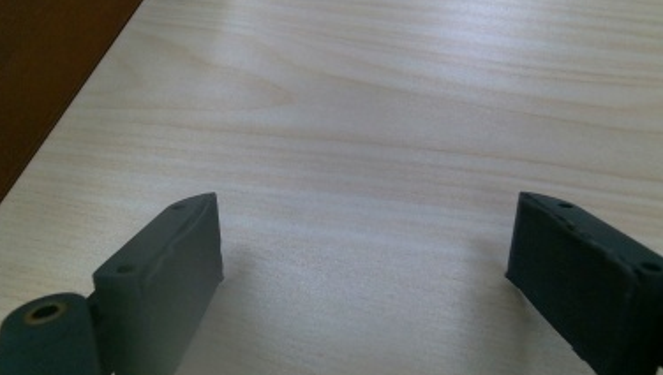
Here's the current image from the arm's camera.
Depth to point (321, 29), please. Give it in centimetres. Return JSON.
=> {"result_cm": 15.3}
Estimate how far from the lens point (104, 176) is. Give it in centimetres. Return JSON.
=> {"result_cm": 12.2}
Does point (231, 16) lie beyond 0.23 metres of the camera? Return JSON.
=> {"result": false}
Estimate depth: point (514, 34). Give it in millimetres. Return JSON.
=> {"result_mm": 151}
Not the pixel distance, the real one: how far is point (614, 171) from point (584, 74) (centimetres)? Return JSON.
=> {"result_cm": 4.1}
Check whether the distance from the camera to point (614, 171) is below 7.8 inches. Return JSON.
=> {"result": true}
